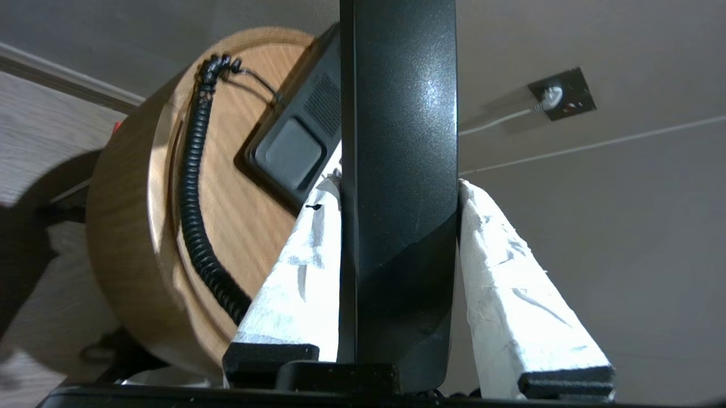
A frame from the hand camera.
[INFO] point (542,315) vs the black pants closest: not in frame
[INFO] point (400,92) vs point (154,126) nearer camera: point (400,92)
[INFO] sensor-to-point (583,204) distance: 89.5 cm
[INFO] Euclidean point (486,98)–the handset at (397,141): 69.2 cm
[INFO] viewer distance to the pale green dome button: no pale green dome button in view
